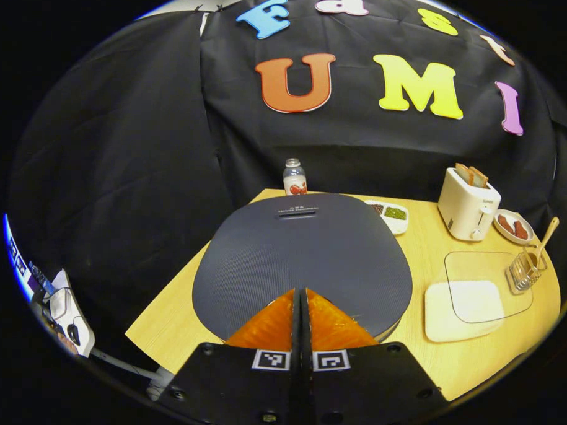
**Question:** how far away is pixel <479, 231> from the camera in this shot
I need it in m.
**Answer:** It's roughly 0.32 metres from the lens.

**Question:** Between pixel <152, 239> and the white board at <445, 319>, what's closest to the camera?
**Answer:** I'd say the white board at <445, 319>.

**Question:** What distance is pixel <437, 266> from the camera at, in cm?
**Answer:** That's 32 centimetres.

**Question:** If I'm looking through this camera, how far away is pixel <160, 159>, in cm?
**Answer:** Looks like 64 centimetres.

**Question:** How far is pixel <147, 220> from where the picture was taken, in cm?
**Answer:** That's 66 centimetres.

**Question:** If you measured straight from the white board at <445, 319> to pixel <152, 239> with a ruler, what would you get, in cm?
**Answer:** About 96 centimetres apart.

